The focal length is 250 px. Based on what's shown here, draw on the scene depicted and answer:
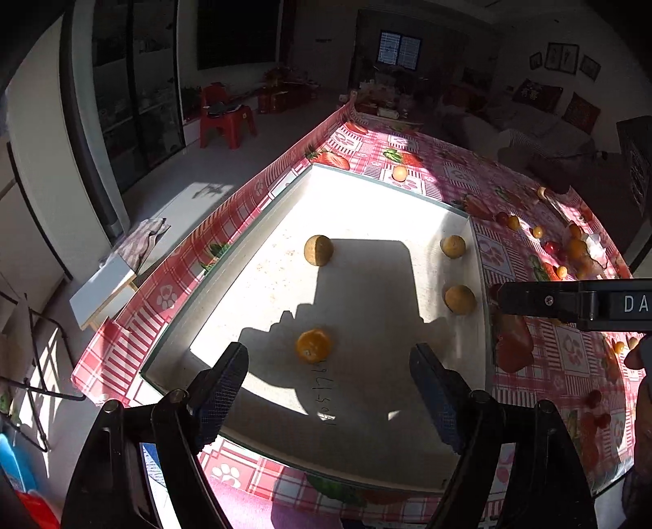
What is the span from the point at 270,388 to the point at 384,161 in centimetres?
41.4

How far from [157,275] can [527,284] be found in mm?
222

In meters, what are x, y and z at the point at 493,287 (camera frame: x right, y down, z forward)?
(0.173, 0.010, 0.223)

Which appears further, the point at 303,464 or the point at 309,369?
the point at 309,369

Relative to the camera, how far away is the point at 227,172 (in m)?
1.429

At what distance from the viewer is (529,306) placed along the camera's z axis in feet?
0.317

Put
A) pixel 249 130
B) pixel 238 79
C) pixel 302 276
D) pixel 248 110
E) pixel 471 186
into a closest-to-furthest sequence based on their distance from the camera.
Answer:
pixel 302 276, pixel 471 186, pixel 248 110, pixel 249 130, pixel 238 79

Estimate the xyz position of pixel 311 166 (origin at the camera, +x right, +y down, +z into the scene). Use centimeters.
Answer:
(-2.1, -13.6, 28.4)

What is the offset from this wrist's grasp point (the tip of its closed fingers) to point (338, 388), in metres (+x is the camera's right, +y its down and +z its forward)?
(0.007, 0.038, 0.024)

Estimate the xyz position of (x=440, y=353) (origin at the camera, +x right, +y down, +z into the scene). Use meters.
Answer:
(0.088, 0.059, 0.179)

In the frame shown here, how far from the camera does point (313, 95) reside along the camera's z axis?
3176 mm

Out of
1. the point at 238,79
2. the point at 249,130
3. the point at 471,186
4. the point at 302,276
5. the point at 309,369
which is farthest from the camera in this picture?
the point at 238,79

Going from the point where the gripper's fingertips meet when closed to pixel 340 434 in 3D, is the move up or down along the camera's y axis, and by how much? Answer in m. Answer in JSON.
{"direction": "down", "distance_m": 0.062}

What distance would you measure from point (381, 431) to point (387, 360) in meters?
0.053

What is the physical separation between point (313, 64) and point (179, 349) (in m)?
4.850

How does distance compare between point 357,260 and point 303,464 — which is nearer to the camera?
point 303,464

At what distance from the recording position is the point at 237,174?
141.6cm

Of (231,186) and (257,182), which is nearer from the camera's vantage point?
(257,182)

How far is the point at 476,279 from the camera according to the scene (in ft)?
0.672

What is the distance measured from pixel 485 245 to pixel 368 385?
0.818 feet

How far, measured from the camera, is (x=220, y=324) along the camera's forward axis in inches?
6.83

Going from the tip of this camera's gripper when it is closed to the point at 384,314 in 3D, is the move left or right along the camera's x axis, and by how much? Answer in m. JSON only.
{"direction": "right", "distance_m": 0.045}

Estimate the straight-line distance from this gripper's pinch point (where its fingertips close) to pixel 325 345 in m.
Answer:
0.032

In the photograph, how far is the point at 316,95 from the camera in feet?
10.668

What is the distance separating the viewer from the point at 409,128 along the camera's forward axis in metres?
1.580

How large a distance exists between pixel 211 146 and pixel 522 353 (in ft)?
7.386

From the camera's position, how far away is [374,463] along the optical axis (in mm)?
123
